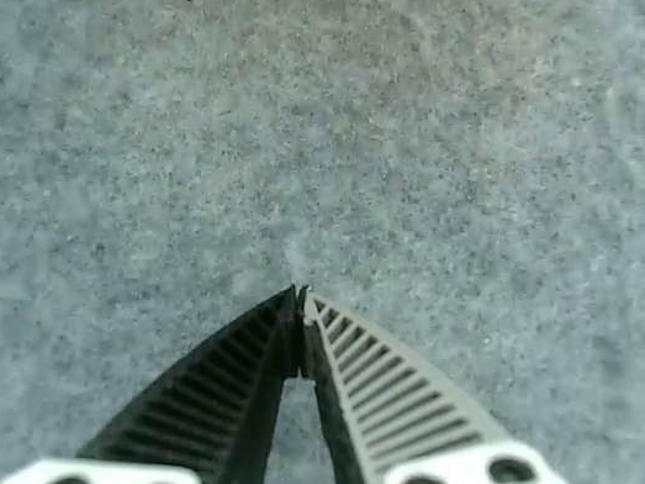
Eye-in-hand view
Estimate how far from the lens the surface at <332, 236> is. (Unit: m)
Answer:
0.138 m.
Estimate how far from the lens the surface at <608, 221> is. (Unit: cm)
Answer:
13.2 cm.
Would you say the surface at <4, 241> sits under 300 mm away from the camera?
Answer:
Yes.
